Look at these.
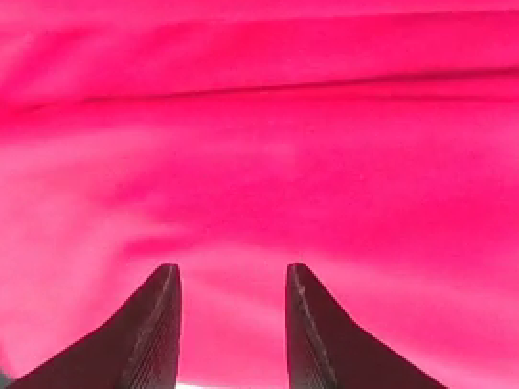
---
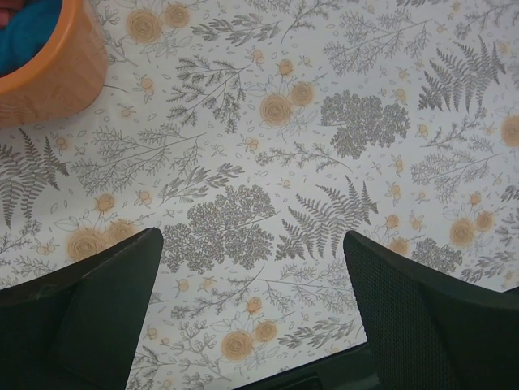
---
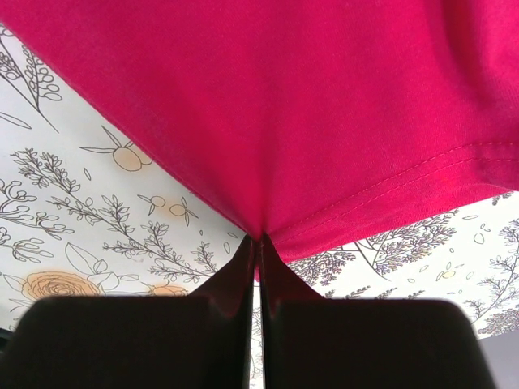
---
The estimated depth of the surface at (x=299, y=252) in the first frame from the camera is 21.8 centimeters.
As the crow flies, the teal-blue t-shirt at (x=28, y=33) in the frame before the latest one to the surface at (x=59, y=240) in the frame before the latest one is 21.4 centimeters.
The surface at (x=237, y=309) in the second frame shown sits 40.3 centimeters from the camera.
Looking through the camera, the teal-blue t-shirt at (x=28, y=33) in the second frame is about 29.8 centimeters away.
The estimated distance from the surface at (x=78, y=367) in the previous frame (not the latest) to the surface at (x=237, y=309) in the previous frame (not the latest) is 33.7 centimeters.
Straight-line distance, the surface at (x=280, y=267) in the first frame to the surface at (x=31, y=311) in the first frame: 9.5 centimeters.
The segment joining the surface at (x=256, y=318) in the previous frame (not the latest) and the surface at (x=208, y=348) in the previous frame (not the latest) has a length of 7.1 centimeters.
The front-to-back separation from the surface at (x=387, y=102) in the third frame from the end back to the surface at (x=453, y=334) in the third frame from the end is 2.9 centimeters.
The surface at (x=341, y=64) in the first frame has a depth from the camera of 18.7 centimeters.
